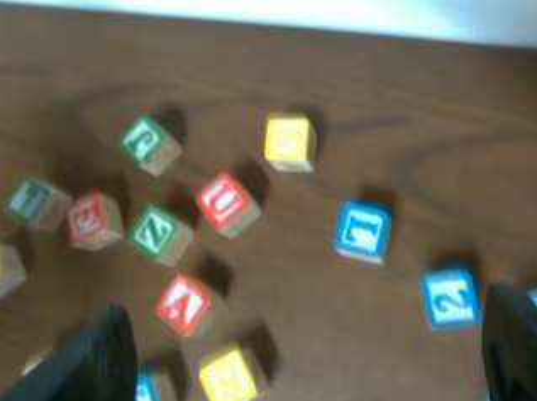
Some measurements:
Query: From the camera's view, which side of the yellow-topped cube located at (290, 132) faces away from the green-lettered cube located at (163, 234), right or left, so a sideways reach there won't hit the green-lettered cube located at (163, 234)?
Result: right
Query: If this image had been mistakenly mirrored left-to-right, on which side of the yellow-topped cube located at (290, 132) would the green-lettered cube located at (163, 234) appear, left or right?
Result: right
